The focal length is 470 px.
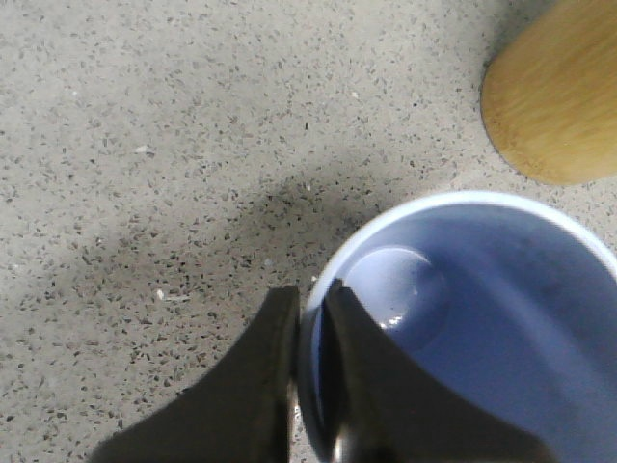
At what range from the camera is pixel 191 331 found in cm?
19.5

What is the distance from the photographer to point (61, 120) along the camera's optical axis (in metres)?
0.20

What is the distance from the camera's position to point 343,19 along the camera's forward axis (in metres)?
0.23

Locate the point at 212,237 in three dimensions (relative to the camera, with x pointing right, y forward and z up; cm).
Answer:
(-4.1, 20.3, -1.2)

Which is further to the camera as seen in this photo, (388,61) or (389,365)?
(388,61)

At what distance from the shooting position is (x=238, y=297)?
201 millimetres

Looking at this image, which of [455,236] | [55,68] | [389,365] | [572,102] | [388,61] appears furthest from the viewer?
[388,61]

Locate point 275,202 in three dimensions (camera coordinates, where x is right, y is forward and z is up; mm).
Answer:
(-15, 210, 4)

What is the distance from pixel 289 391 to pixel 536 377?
0.09 meters

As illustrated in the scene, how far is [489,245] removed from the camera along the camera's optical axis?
0.488ft

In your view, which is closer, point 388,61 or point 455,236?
point 455,236

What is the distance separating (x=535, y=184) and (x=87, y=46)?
21.7 cm

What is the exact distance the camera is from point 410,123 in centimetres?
22.8

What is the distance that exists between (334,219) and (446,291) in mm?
58

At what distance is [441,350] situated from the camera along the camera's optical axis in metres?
0.18

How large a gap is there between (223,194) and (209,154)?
0.061 feet

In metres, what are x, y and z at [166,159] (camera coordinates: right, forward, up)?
(-0.062, 0.204, 0.022)

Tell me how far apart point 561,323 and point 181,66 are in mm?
178

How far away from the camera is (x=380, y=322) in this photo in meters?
0.19

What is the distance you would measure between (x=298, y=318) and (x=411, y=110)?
147mm

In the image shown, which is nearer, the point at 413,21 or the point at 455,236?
the point at 455,236

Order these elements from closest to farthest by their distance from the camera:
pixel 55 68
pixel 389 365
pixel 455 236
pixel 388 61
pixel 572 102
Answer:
pixel 389 365, pixel 455 236, pixel 572 102, pixel 55 68, pixel 388 61

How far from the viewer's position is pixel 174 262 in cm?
19.8
